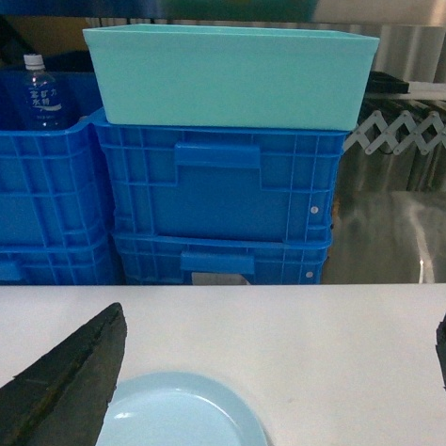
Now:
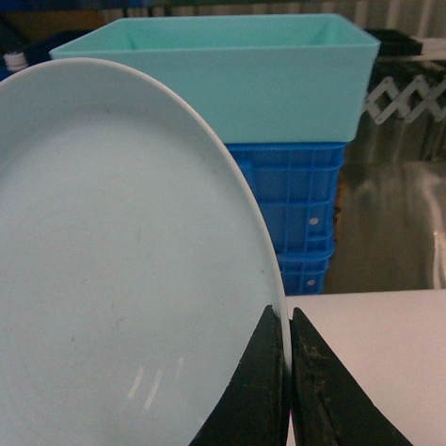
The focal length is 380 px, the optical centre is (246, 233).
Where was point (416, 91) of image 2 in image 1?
[403, 125]
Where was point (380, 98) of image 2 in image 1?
[370, 130]
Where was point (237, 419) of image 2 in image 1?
on the gripper
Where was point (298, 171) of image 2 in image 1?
[302, 157]
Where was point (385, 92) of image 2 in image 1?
[374, 124]
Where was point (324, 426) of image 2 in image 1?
on the gripper
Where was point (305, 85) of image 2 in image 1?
[313, 72]
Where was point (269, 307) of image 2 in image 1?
on the gripper
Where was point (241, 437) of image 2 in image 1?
on the gripper
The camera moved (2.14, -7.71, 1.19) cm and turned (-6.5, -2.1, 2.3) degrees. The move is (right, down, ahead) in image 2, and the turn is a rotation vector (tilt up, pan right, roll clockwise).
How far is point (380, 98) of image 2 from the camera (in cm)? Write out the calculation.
In image 1: (370, 130)
Lens distortion: small
Corrected for the turn = (370, 130) rotated by (6.5, 2.1, -2.3) degrees = (386, 75)
Parallax in y = 75 - 98 = -23 px
Pixels from centre = 75 - 233 = -158 px
Depth = (focal length × move down - pixels from centre × move ahead) / parallax = (380 × (-7.71) - (-158) × 1.19) / (-23) = (-2929.8 - (-188.02)) / (-23) = -2741.78 / (-23) = 119.2 cm
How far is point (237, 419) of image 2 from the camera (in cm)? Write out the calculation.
In image 1: it moves with the camera, so can't triangulate
Estimated depth ≈ 6.4 cm
